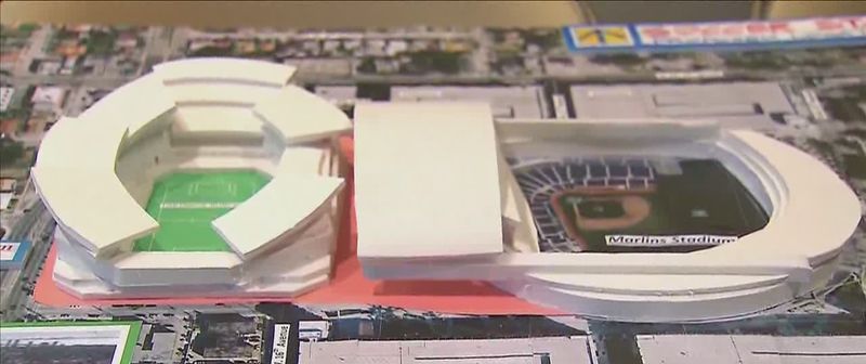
- Looking at this photo, what's the depth of the architectural scale model at <195, 184>?
(A) 0.577 m (B) 2.407 m (C) 1.179 m
- (C) 1.179 m
- Is the stadium roof panel at <427, 180> less than 0.5 m out from the lens?
(A) No (B) Yes
- (A) No
- Find the distance between the surface at <117, 106> and the camera.
(A) 2.113 m (B) 1.193 m
- (B) 1.193 m
- Estimate depth: the surface at <633, 179>.
(A) 2.395 m (B) 0.315 m (C) 1.219 m (D) 0.620 m
- (C) 1.219 m
- I want to know how far the surface at <135, 257> is from the camera.
(A) 5.272 m (B) 1.832 m (C) 1.080 m (D) 3.108 m
- (C) 1.080 m
- is the surface at <805, 161> further away than 0.7 m from cam
(A) No (B) Yes
- (B) Yes
- What's the straight distance from the stadium roof panel at <427, 180> over to the architectural scale model at <195, 184>?
(A) 0.088 m (B) 0.323 m (C) 0.168 m (D) 0.046 m
- (C) 0.168 m
